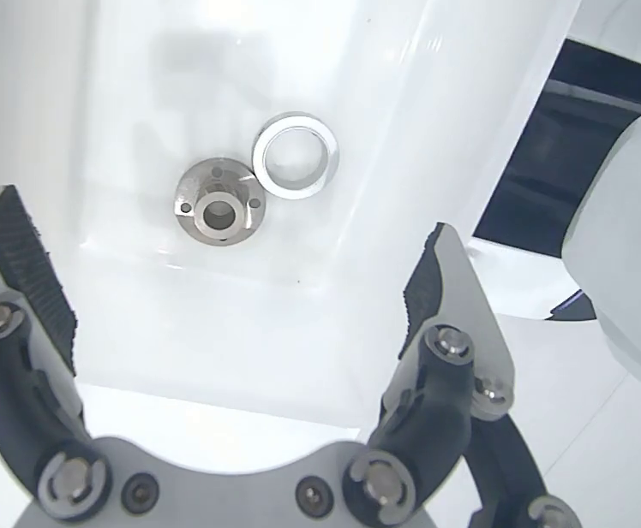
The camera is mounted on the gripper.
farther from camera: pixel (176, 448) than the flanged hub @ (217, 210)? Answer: Yes
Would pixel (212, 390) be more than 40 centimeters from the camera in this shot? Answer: No
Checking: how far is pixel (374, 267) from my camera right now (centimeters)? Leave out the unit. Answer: 28.8
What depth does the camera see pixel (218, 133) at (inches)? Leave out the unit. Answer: 8.9
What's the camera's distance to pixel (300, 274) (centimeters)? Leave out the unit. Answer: 28.2
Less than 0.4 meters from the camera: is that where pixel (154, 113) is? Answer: Yes
